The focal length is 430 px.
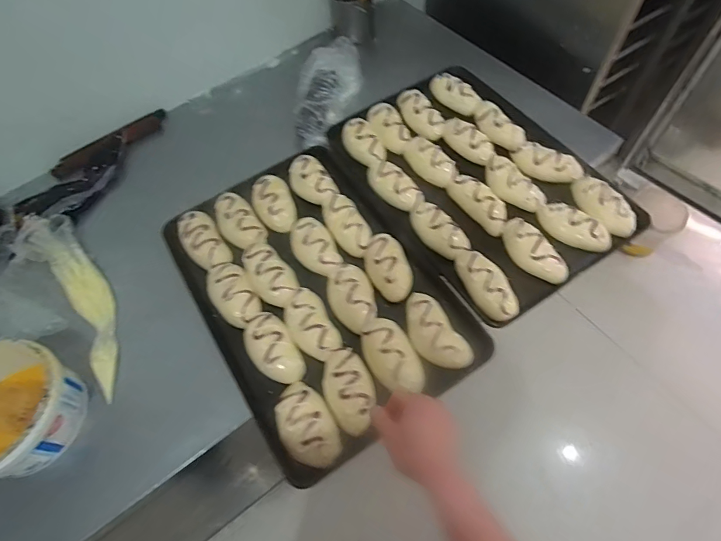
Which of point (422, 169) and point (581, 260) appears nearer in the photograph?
point (581, 260)

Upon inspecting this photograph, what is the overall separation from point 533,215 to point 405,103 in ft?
1.299

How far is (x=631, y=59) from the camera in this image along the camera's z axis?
1343 millimetres

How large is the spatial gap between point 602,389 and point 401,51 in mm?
1561

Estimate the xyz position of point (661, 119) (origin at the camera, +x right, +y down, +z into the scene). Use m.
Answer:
(0.999, -0.501, 1.439)

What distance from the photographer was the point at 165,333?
820mm

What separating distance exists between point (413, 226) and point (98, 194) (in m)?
0.736

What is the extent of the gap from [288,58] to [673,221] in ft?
4.804

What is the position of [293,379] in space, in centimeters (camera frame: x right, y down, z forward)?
(-11.5, 18.7, 74.4)

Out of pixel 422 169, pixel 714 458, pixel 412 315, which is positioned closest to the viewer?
pixel 412 315

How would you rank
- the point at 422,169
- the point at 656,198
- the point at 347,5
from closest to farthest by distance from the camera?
the point at 422,169, the point at 347,5, the point at 656,198

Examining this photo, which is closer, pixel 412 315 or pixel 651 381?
pixel 412 315

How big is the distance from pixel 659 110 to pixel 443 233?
3.663 ft

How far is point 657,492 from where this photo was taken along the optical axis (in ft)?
4.361

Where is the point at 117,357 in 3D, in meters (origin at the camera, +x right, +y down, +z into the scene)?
(-0.446, 0.160, 0.796)

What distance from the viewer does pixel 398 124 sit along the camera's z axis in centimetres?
98.4

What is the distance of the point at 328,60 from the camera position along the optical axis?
1.054 meters

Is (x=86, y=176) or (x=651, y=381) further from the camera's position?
(x=651, y=381)

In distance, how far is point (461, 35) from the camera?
122.6 cm

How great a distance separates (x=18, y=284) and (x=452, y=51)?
1.230 meters

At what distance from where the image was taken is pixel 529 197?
86.7cm

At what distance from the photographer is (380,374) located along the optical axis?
2.321ft

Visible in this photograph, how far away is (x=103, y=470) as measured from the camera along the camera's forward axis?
0.711 metres
